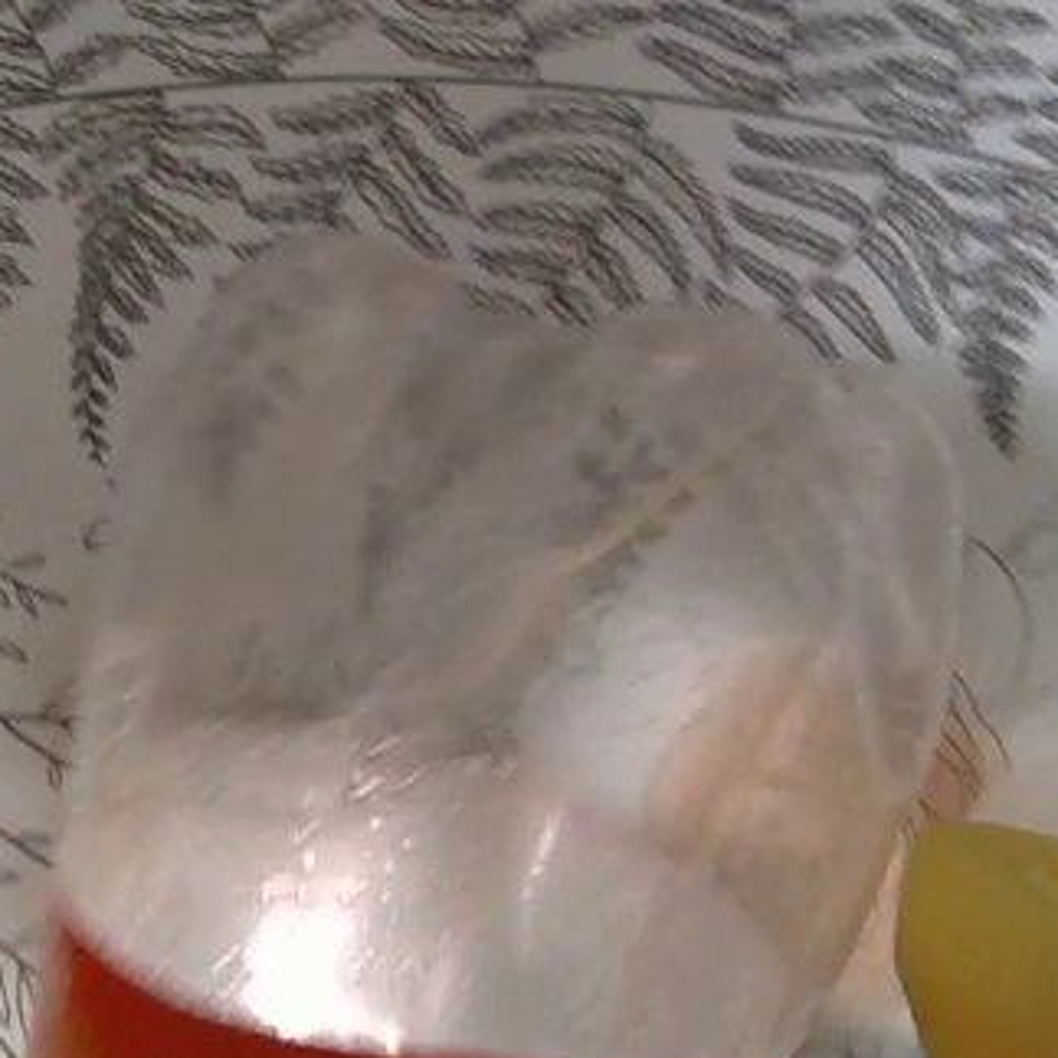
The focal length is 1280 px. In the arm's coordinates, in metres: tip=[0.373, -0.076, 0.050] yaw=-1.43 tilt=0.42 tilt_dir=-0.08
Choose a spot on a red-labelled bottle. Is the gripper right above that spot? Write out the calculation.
Red-labelled bottle: pixel (499, 682)
Spot straight below the gripper: (334, 749)
Error right in the picture ≈ 0.015 m
Error up in the picture ≈ 0.008 m
Picture right, in the arm's axes = (cos(yaw), sin(yaw)) = (cos(-1.43), sin(-1.43)) = (0.140, -0.990)
Picture up, in the arm's axes = (-sin(yaw), cos(yaw)) = (0.990, 0.140)
Move = error right * picture right + error up * picture up = 0.015 * (0.140, -0.990) + 0.008 * (0.990, 0.140) = (0.010, -0.014) m
Target = tip + move = (0.373, -0.076) + (0.010, -0.014) = (0.383, -0.090) m
Distance to move = sqrt(0.010^2 + (-0.014)^2) = 0.017 m
Lined up (within 0.02 m)? 0.017 < 0.02, so yes
